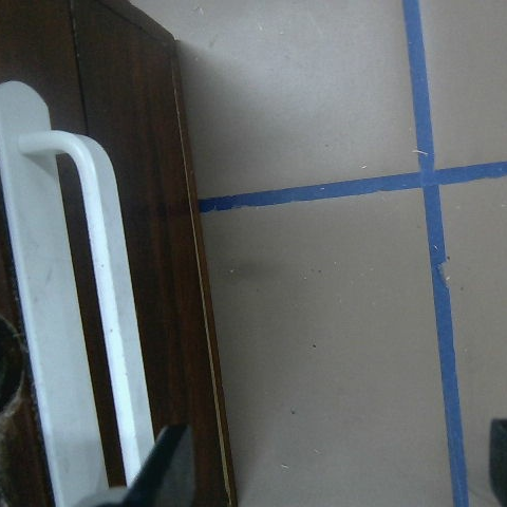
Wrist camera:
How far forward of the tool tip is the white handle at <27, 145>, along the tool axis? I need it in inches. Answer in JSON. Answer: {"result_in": 1.4}
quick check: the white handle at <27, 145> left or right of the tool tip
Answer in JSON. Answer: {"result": "left"}
